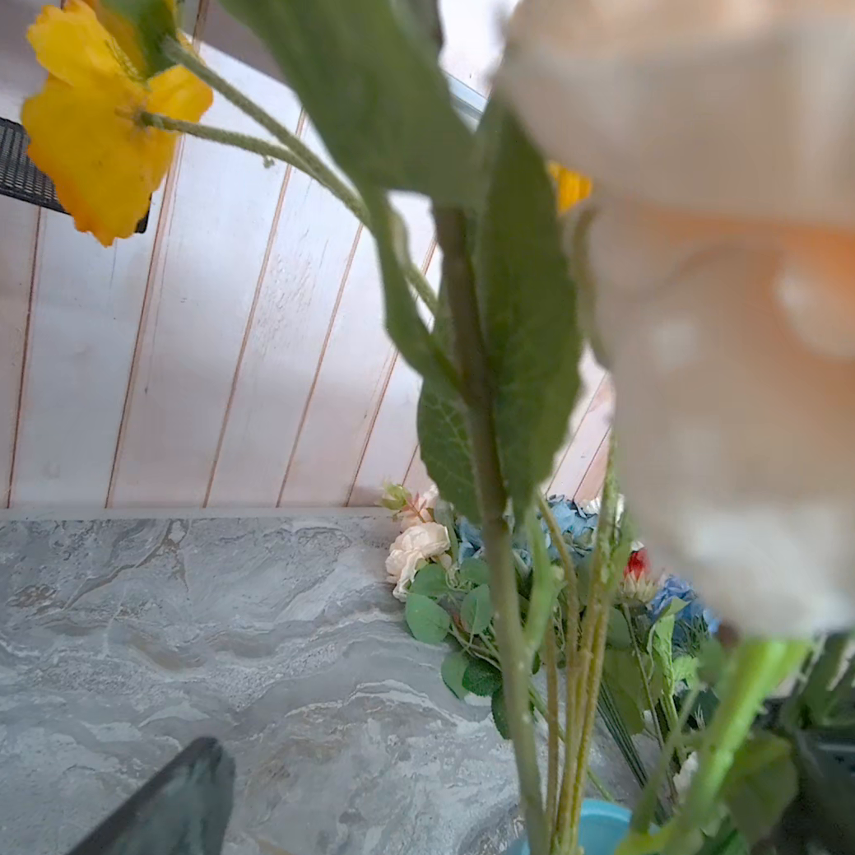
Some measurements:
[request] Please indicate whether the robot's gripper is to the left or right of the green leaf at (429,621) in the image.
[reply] right
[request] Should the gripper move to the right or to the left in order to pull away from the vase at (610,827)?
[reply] left
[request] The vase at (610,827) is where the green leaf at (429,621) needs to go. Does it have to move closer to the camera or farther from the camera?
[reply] closer
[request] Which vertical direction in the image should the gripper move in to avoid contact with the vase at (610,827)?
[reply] up
